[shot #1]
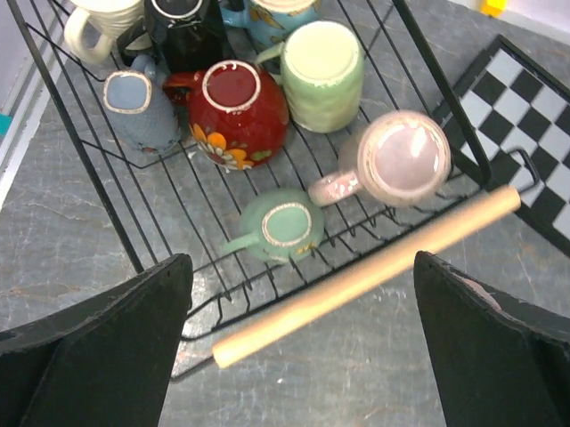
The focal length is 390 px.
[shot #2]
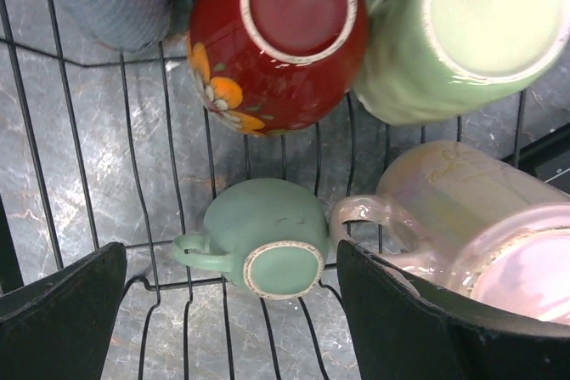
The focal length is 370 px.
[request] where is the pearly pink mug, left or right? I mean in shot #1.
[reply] Right
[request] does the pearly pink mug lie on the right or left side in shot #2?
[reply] Right
